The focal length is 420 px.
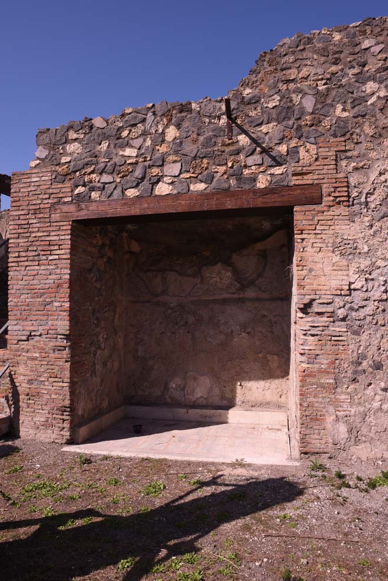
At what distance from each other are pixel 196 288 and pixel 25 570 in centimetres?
500

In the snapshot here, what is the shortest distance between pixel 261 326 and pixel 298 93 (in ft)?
11.6

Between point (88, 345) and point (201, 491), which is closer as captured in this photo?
point (201, 491)

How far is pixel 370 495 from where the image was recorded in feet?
13.6

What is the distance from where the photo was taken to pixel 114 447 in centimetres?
571

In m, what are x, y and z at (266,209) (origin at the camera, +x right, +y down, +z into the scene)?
(0.91, -1.02, 5.31)

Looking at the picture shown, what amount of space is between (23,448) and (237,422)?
3.23 metres

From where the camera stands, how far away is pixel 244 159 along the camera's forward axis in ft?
17.6

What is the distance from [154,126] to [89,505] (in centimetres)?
467

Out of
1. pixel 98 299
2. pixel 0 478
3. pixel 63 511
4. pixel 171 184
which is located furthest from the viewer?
pixel 98 299

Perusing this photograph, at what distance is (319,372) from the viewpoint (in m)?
4.93

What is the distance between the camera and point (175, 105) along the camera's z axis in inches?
225

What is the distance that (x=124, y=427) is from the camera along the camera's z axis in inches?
265

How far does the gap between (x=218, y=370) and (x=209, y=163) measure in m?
3.47

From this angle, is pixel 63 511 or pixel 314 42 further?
pixel 314 42

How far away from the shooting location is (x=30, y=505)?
13.3ft

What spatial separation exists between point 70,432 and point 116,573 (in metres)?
2.95

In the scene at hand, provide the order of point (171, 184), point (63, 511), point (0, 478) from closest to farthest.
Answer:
point (63, 511) → point (0, 478) → point (171, 184)

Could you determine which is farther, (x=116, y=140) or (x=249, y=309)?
(x=249, y=309)

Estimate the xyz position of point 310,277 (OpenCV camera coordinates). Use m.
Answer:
(1.39, -0.16, 5.02)

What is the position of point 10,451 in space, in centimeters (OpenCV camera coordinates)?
(-240, 211, 551)

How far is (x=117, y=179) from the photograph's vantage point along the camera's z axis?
5.78 meters

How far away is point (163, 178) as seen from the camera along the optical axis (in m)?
5.62
